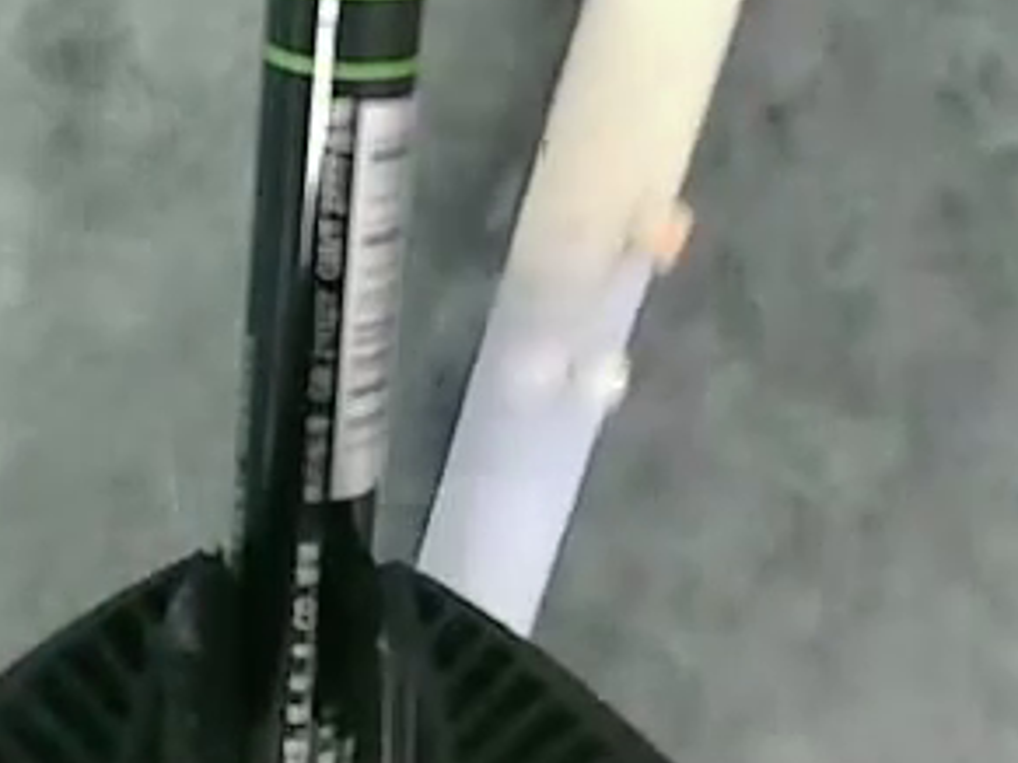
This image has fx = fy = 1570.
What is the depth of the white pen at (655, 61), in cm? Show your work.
True span ≈ 1.2 cm
Edges: (573, 36), (710, 79)
Span in pixels = √((710 - 573)² + (79 - 36)²) = 144 px
Distance = focal length × true span / span in pixels = 1570 × 1.2 / 144 = 13.1 cm
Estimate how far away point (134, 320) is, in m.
0.146
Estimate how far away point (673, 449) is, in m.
0.153
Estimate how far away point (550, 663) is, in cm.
11.5
